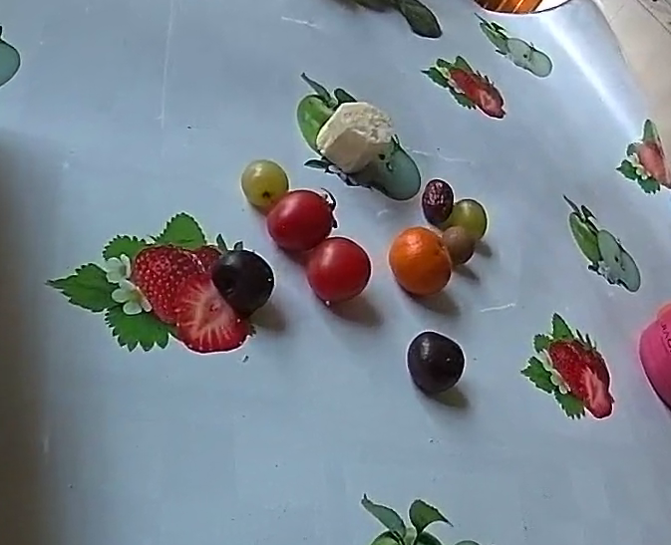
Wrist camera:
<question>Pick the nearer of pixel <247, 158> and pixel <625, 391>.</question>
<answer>pixel <247, 158></answer>
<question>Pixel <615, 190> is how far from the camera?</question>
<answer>57.9 centimetres</answer>
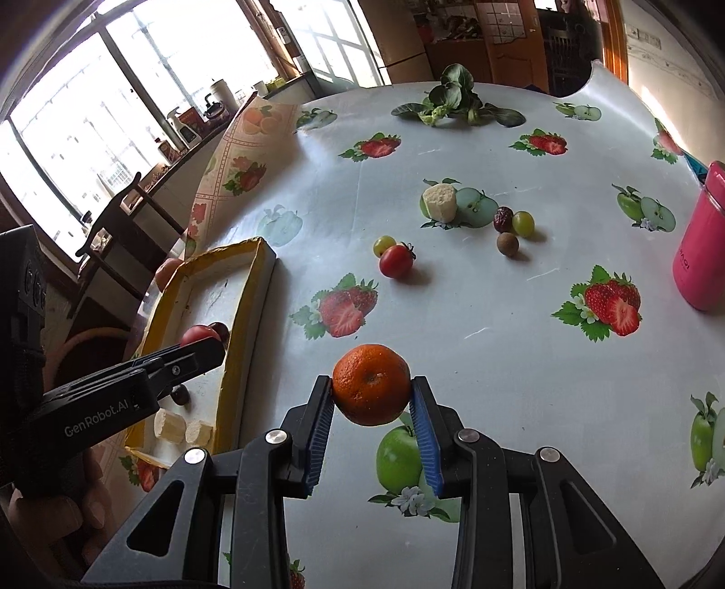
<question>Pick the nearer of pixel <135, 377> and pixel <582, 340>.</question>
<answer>pixel <135, 377></answer>
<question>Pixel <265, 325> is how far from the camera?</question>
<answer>29.7 centimetres</answer>
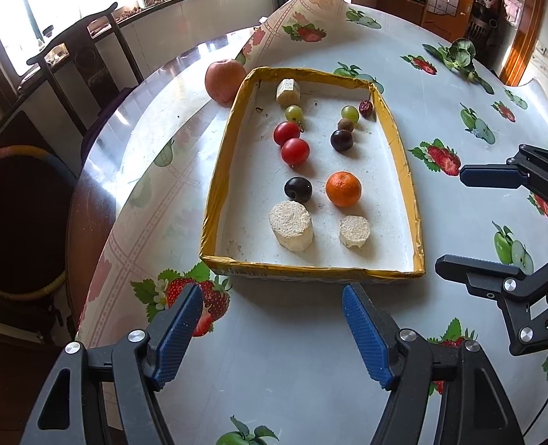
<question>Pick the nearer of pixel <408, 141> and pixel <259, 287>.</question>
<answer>pixel <259, 287></answer>
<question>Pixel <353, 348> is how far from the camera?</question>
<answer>17.7 centimetres</answer>
